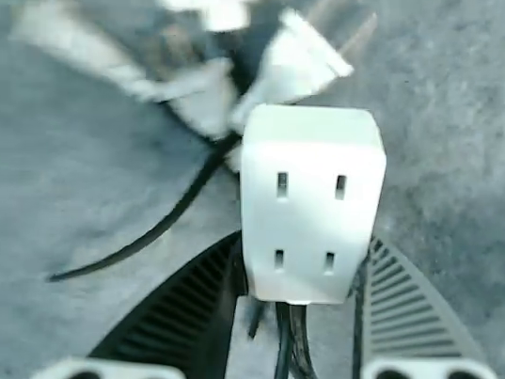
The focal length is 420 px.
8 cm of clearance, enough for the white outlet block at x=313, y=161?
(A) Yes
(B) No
(A) Yes
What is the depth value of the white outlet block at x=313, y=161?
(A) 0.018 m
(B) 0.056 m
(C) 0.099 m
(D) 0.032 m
(C) 0.099 m
